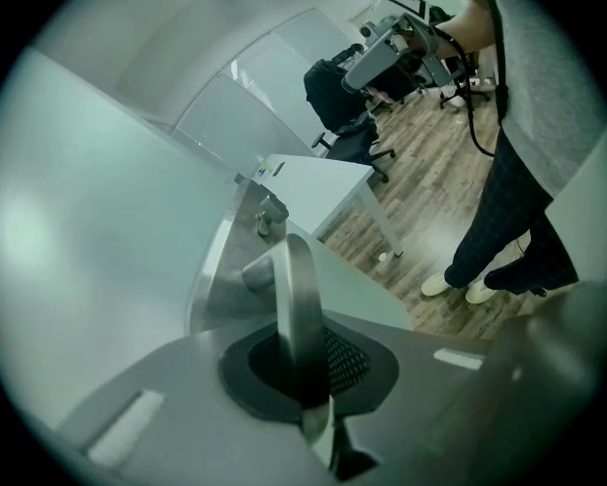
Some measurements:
[request] How far back from the lens is point column 232, row 143? [mm]
[reply] approx. 1793mm
[request] From where the camera is, is point column 429, row 201 the more distant one compared to point column 395, row 193?
[reply] nope
[request] Is it more than 800mm from the camera to point column 394, row 195?
[reply] yep
